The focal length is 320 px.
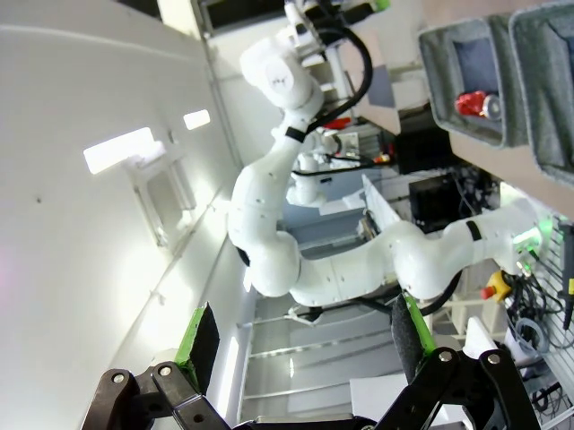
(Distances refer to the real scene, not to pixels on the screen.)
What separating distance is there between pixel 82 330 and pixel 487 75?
203.4 centimetres

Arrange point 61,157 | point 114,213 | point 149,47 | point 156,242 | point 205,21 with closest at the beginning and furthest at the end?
point 61,157 → point 114,213 → point 156,242 → point 149,47 → point 205,21

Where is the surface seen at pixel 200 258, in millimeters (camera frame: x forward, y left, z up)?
(3288, 886, -370)

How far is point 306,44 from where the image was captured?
23.43 inches

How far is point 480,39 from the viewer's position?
477 mm

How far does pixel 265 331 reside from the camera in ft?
13.26

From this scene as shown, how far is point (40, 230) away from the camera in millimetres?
1402

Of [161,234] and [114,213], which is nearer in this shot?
[114,213]

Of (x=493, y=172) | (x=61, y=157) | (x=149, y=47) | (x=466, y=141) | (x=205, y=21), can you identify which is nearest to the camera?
(x=493, y=172)

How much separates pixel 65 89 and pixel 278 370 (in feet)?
11.05

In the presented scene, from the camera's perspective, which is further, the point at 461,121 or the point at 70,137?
the point at 70,137

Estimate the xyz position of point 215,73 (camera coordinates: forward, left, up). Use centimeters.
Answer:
(531.9, 125.7, 263.2)

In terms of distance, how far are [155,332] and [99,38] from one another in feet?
8.12

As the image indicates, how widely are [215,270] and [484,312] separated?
8.953 ft

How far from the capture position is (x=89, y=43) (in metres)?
2.04

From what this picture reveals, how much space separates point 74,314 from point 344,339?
2.94 meters

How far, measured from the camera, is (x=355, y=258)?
2.467ft

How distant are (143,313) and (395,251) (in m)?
1.95

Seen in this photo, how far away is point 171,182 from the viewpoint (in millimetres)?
3065

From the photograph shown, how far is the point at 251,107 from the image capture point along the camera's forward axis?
5484 mm

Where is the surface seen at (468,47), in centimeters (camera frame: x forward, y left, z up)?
(53.1, -37.2, 35.8)

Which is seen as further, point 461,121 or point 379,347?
point 379,347

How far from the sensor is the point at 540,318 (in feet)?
2.19
